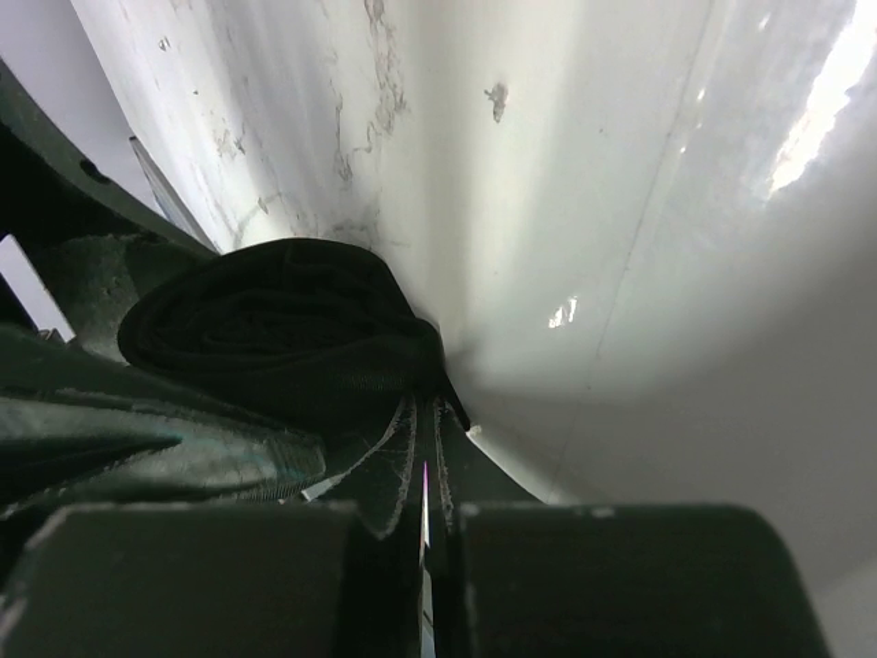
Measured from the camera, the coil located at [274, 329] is 140 millimeters away.
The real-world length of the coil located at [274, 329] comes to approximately 74 millimeters.
